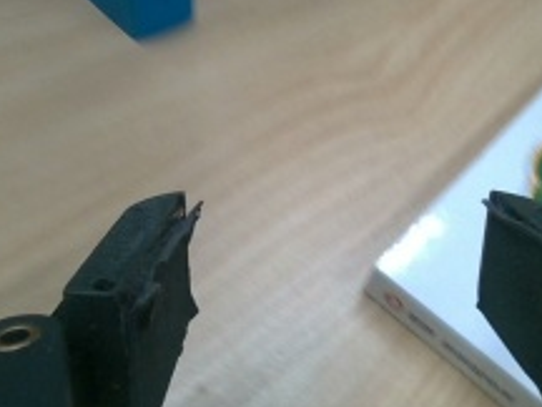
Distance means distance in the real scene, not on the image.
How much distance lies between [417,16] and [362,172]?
3.78 inches

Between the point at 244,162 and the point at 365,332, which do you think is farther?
the point at 244,162

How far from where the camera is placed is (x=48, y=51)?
0.213m

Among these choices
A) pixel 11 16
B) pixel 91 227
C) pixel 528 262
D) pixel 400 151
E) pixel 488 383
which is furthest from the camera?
pixel 11 16

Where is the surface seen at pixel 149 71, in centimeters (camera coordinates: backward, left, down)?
(-21.1, 4.7, -5.1)

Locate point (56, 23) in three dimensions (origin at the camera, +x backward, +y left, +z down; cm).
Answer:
(-22.2, 8.7, -7.3)

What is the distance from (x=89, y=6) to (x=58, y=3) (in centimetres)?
1.2

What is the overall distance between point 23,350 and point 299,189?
0.130 meters

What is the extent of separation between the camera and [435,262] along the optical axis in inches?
6.14

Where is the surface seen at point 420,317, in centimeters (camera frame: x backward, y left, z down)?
(-15.3, -4.2, 3.2)

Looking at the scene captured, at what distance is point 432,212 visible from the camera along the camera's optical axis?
6.55 inches

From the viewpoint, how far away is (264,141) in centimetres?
19.6

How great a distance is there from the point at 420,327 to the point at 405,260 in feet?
0.065

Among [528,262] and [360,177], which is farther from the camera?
[360,177]

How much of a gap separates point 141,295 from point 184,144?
12.5 centimetres

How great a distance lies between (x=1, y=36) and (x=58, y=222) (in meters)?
0.093

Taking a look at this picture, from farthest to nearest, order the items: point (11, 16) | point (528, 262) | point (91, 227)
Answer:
1. point (11, 16)
2. point (91, 227)
3. point (528, 262)

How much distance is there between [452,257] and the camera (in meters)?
0.157

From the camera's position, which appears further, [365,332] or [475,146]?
[475,146]

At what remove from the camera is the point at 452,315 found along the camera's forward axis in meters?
0.147

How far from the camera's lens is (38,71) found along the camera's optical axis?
0.679 feet

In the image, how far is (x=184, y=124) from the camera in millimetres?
198

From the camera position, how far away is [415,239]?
160 mm
